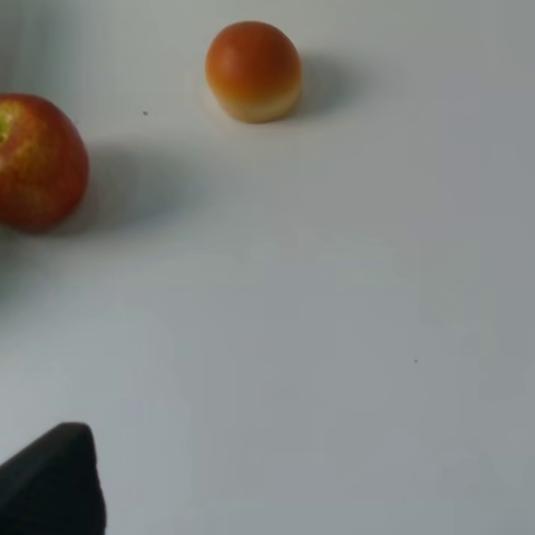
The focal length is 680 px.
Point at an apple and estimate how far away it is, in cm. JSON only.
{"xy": [27, 162], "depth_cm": 39.5}
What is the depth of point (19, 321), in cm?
40.9
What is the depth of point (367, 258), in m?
0.43
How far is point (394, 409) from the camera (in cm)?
38.5
